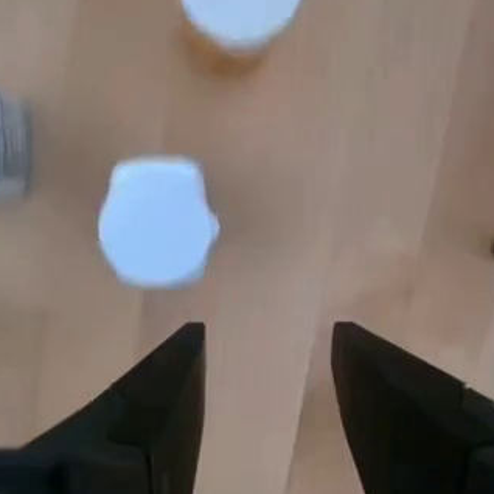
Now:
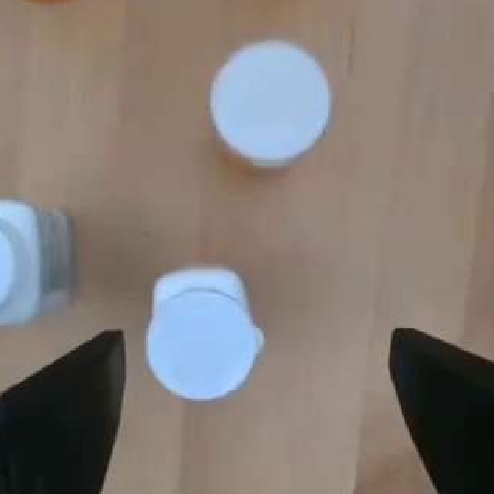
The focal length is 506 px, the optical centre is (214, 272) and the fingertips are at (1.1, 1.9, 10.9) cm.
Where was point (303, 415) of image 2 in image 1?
[259, 321]
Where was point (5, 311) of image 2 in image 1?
out of view
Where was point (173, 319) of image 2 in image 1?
[129, 200]
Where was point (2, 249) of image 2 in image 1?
out of view
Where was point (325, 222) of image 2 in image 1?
[291, 128]
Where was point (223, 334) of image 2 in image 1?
[179, 220]
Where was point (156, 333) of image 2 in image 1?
[109, 212]
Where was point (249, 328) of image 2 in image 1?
[205, 215]
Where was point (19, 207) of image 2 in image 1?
out of view
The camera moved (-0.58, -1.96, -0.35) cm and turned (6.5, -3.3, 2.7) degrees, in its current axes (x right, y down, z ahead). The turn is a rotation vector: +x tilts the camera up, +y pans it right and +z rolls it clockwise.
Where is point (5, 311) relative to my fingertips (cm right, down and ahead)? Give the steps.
Match in image 1: out of view, so can't triangulate
Depth ≈ 18.1 cm
Right of the camera = (x - centre x) · depth / focal length = (5 - 214) · 18.1 / 506 = -7.5 cm
Down from the camera = (y - centre y) · depth / focal length = (311 - 272) · 18.1 / 506 = 1.4 cm
From the fingertips = (right, down, depth) - fingertips = (-7.5, 1.4, 18.1) - (1.1, 1.9, 10.9) = (-8.6, -0.5, 7.2) cm
Between the fingers? no
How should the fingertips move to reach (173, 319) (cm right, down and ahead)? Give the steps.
Match in image 1: (129, 200)
Lens distortion: small
Corrected for the turn = (129, 200) rotated by (-6.5, 3.3, -2.7) degrees = (157, 262)
Disparity in y = 262 - 319 = -57 px
Pixels from centre = 262 - 272 = -10 px
Depth = (focal length · move down - pixels from centre · move ahead) / disparity = (506 · (-1.96) - (-10) · (-0.35)) / (-57) = (-991.76 - 3.5) / (-57) = -995.26 / (-57) = 17.5 cm
Right of the camera = (x - centre x) · depth / focal length = (173 - 214) · 17.5 / 506 = -1.4 cm
Down from the camera = (y - centre y) · depth / focal length = (319 - 272) · 17.5 / 506 = 1.6 cm
From the fingertips = (right, down, depth) - fingertips = (-1.4, 1.6, 17.5) - (1.1, 1.9, 10.9) = (-2.5, -0.3, 6.6) cm
Between the fingers? no
